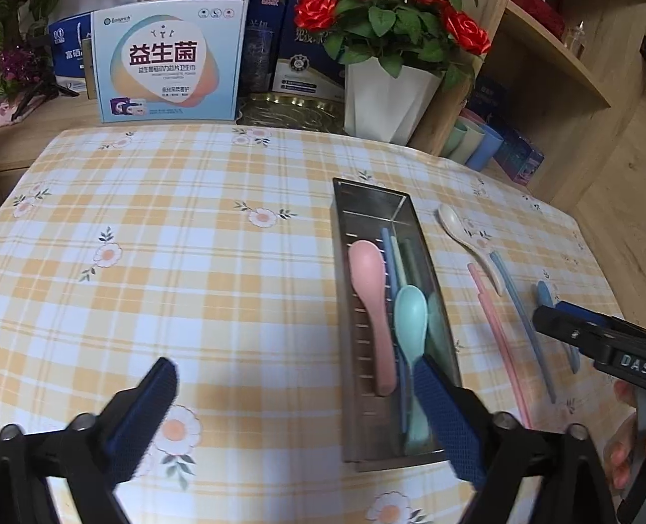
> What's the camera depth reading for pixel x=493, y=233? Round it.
44 cm.
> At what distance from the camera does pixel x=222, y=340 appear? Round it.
23 cm.
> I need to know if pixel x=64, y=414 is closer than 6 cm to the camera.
No.
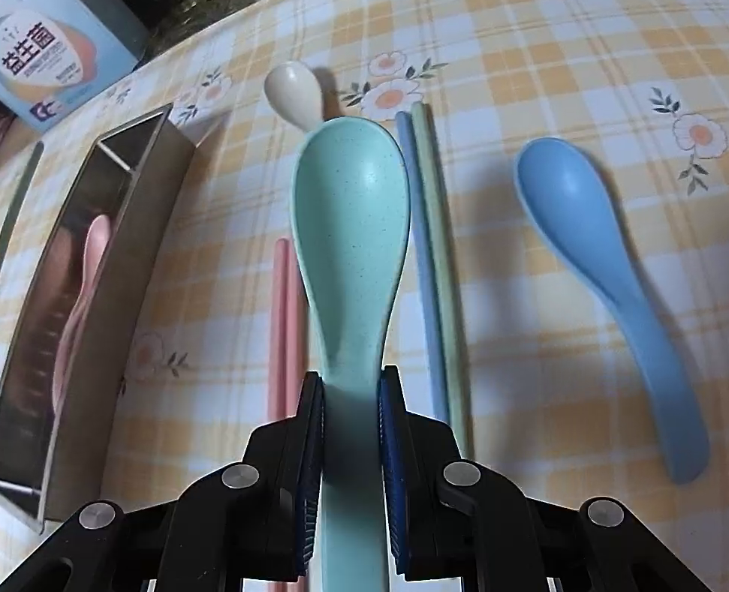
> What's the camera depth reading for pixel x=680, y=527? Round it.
12 cm.
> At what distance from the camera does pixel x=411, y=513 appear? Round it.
7 cm.
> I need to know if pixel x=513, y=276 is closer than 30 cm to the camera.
Yes.
